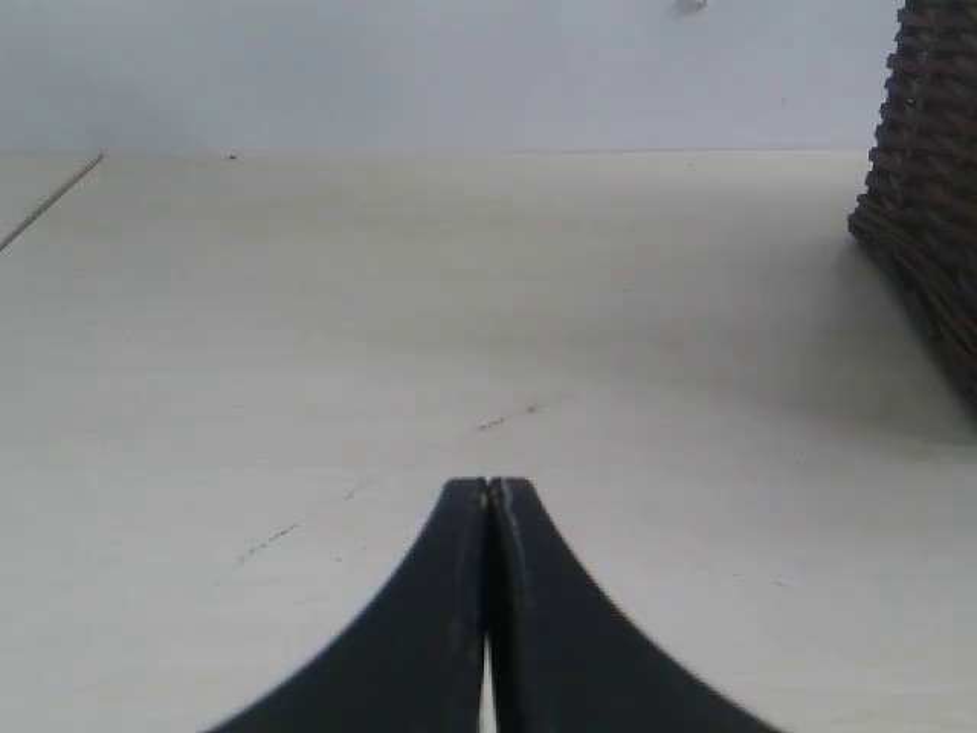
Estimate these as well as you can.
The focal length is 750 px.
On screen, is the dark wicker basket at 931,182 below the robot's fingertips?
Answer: no
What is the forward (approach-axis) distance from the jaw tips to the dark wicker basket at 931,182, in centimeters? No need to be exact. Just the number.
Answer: 35
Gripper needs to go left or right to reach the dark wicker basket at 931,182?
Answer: right
